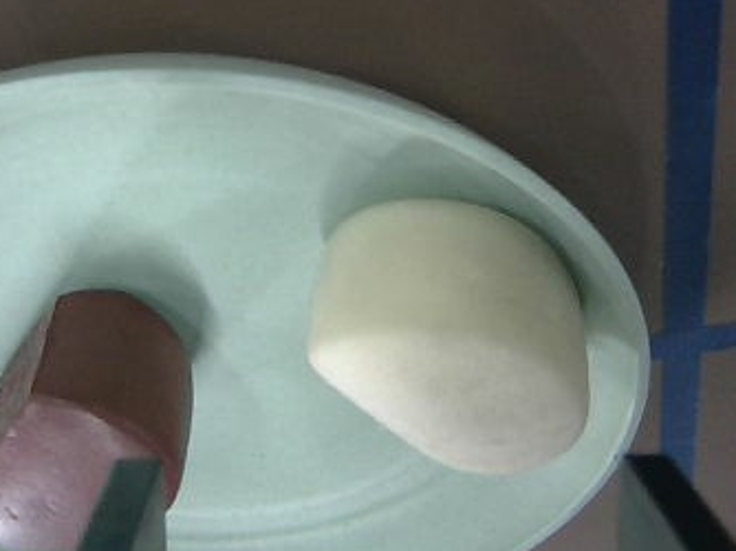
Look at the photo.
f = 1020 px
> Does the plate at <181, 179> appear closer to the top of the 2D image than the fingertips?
Yes.
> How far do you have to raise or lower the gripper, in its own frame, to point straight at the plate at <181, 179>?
Move 1.7 inches up.
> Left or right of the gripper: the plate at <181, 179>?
I'd say left.
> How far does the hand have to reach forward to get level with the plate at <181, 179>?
I'd say 1.9 inches.
